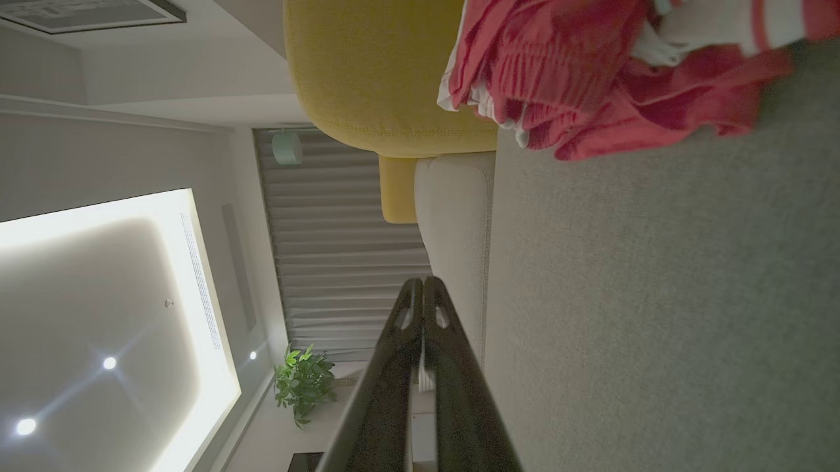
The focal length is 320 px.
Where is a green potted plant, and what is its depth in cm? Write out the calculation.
Location: (303, 383)
Opposite edges: (277, 404), (326, 360)
Apparent size = sqrt((326 - 277)**2 + (404 - 360)**2) = 66 px
Physical size ~ 74.4 cm
Depth = focal length * physical size / apparent size = 320 * 74.4 / 66 = 360.7 cm
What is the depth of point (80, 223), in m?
1.899
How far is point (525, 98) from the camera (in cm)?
11.3
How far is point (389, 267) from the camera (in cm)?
416.3
